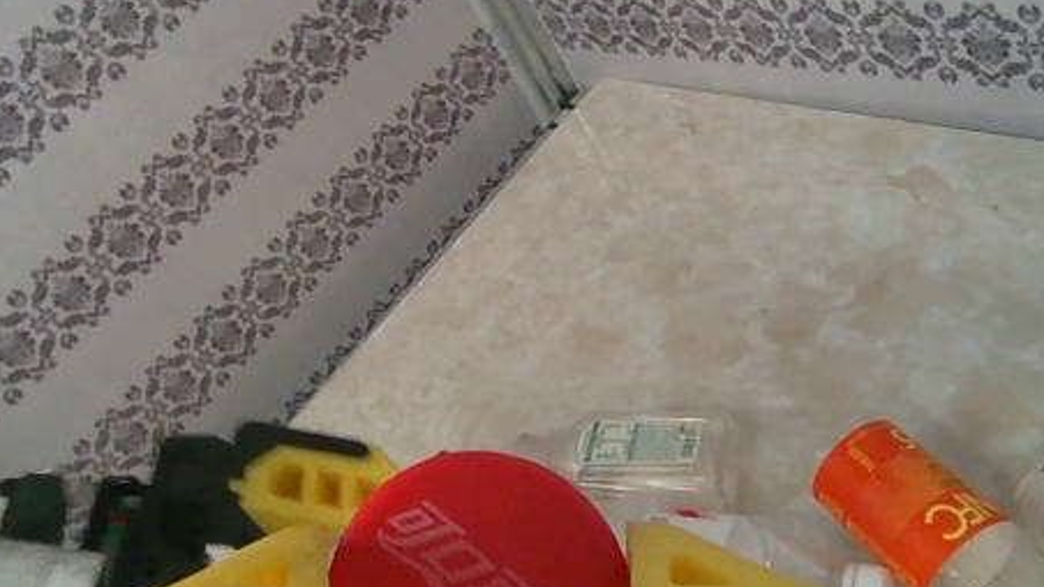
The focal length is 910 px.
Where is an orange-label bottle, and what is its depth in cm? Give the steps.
Position in the image: (881, 484)
Edge pixels: (863, 541), (939, 463)
Span in pixels = sqrt((939 - 863)^2 + (541 - 463)^2) = 109 px
Actual span ≈ 5.4 cm
Distance = focal length * actual span / span in pixels = 910 * 5.4 / 109 = 45.1 cm
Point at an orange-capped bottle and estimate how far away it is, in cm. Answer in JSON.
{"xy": [966, 562], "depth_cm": 41.2}
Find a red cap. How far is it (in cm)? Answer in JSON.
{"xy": [479, 581], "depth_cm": 7.8}
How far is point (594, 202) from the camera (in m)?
0.805
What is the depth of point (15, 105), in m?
0.676
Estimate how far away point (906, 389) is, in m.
0.540
